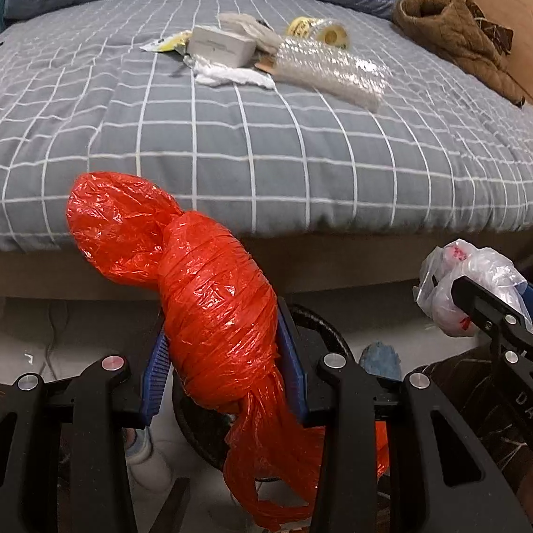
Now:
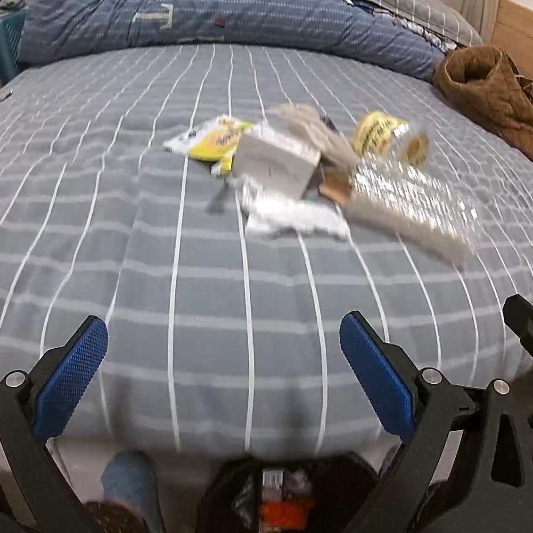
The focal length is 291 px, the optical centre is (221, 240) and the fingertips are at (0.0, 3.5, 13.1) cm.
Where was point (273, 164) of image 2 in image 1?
[216, 45]
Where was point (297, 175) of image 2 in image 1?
[233, 50]
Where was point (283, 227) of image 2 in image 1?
[223, 81]
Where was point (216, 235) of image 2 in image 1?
[175, 85]
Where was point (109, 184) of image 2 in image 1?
[99, 70]
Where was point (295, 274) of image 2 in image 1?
[229, 102]
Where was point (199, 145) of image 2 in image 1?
[166, 45]
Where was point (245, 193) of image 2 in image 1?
[196, 64]
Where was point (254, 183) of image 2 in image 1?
[203, 59]
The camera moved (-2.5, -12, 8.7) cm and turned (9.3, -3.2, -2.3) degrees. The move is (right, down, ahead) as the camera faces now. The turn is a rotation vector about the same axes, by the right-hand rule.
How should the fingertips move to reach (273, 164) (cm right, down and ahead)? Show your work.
Same point in image 1: (216, 45)
Lens distortion: too large to triangulate
Depth: about 23.9 cm
Right of the camera: about 4.4 cm
Down from the camera: about -6.4 cm
From the fingertips = (right, down, depth) - fingertips = (4.4, -6.4, 23.9) - (0.0, 3.5, 13.1) = (4.4, -9.9, 10.8) cm
Would closing now pinch that exact spot? no
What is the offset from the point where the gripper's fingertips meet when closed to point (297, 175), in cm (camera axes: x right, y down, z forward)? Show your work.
Same point in image 1: (233, 50)
Lens distortion: too large to triangulate
Depth: about 23.5 cm
Right of the camera: about 6.3 cm
Down from the camera: about -5.5 cm
From the fingertips = (right, down, depth) - fingertips = (6.3, -5.5, 23.5) - (0.0, 3.5, 13.1) = (6.3, -9.0, 10.4) cm
Would closing now pinch that exact spot? no
